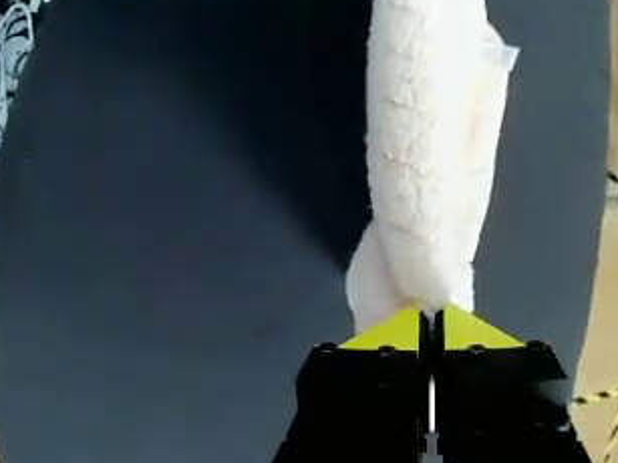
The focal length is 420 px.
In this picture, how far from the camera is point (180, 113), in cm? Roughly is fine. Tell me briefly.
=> That's 35 centimetres.
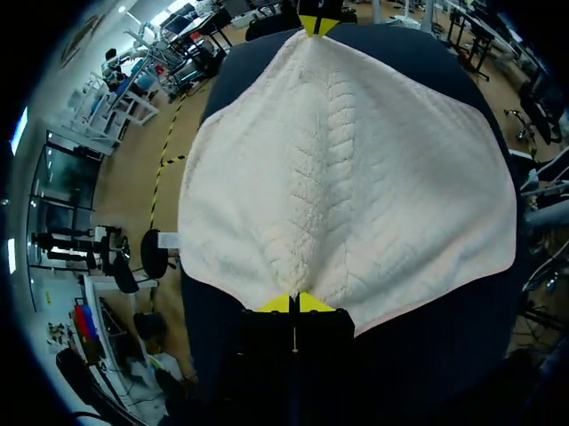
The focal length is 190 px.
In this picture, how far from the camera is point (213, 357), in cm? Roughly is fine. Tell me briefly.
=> That's 26 centimetres.
